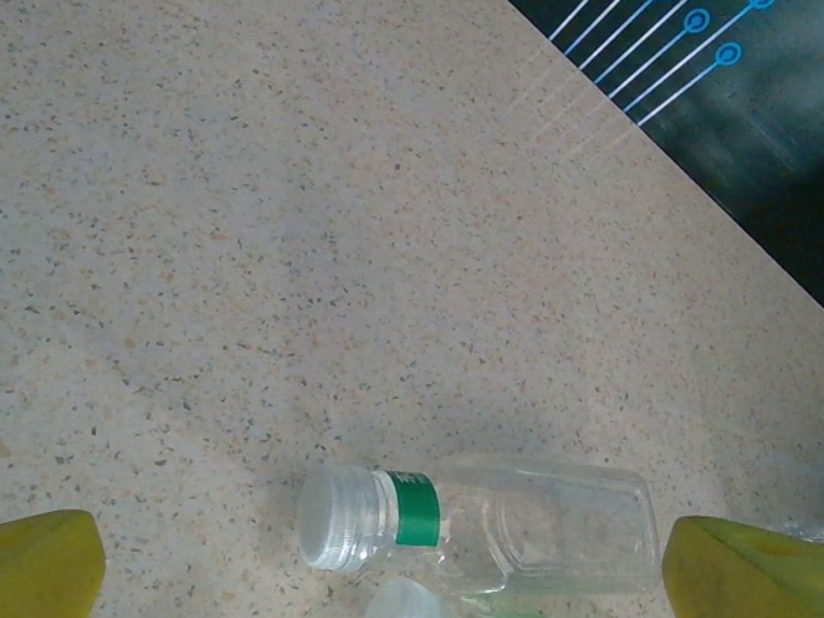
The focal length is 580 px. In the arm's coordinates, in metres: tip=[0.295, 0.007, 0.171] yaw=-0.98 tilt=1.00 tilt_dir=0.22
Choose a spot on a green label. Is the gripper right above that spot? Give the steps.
Green label: at (418, 499)
Where the gripper would land: (181, 570)
Error right in the image ≈ 0.078 m
Error up in the image ≈ 0.027 m
Image right, in the arm's axes = (cos(yaw), sin(yaw)) = (cos(-0.98), sin(-0.98)) = (0.557, -0.830)
Image up, in the arm's axes = (-sin(yaw), cos(yaw)) = (0.830, 0.557)
Move = error right * image right + error up * image up = 0.078 * (0.557, -0.830) + 0.027 * (0.830, 0.557) = (0.066, -0.050) m
New position = tip + move = (0.295, 0.007) + (0.066, -0.050) = (0.361, -0.043) m
Distance to move = sqrt(0.066^2 + (-0.050)^2) = 0.083 m
Lined up (within 0.02 m)? 0.083 >= 0.02, so no
